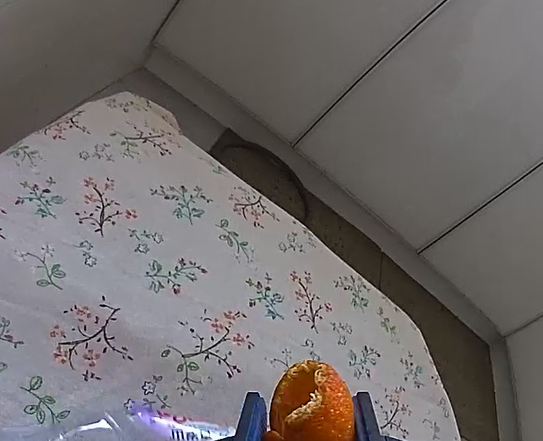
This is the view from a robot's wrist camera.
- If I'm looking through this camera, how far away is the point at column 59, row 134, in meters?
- roughly 0.365 m
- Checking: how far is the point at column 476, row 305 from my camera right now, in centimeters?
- roughly 111.6 cm
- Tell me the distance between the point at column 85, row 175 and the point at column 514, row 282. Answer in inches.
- roughly 41.6 in
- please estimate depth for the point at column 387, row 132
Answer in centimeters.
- roughly 92.1 cm
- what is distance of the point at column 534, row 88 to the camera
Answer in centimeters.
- roughly 77.4 cm
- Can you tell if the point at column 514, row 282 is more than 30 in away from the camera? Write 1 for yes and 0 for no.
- 1
